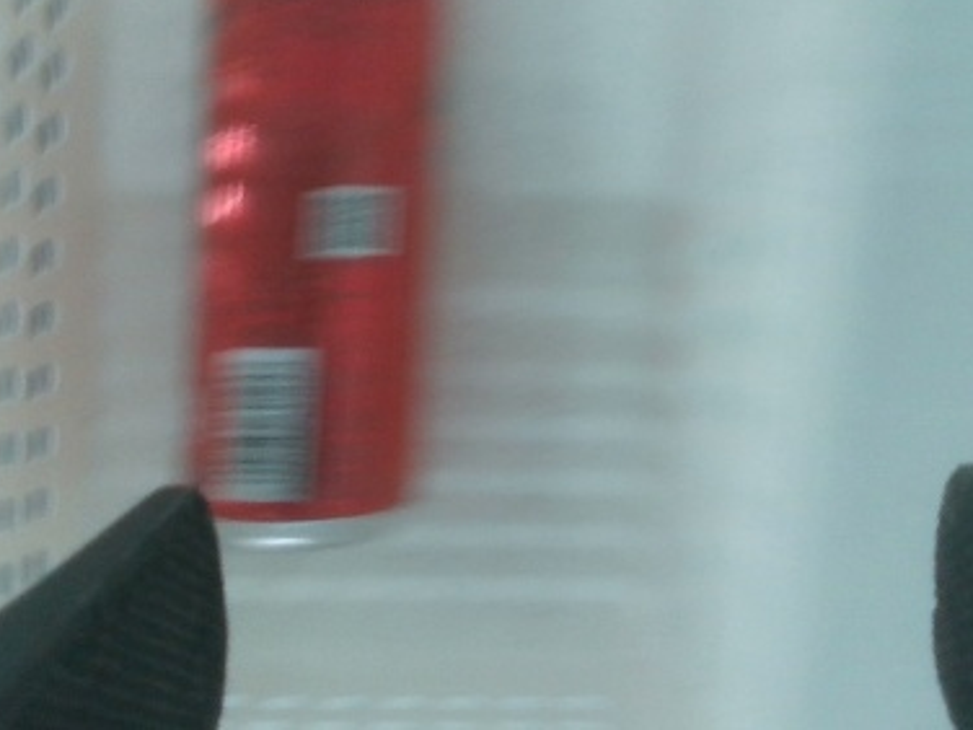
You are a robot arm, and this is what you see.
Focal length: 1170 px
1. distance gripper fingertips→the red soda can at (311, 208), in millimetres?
147 millimetres
